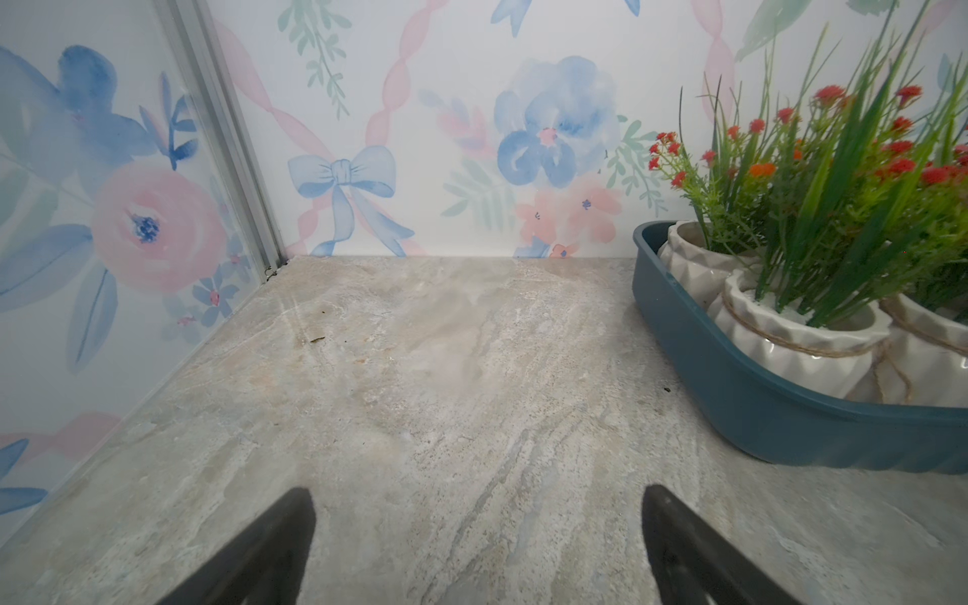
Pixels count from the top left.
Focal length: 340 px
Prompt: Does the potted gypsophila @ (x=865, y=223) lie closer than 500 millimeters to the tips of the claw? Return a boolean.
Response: true

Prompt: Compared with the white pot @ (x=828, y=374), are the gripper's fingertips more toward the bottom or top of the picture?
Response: Bottom.

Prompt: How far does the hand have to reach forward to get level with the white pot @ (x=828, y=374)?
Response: Roughly 4.1 inches.

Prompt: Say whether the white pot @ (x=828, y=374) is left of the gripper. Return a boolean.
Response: false

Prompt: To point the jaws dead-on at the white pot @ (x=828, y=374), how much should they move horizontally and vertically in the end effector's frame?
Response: Right 8.4 inches and down 1.5 inches.

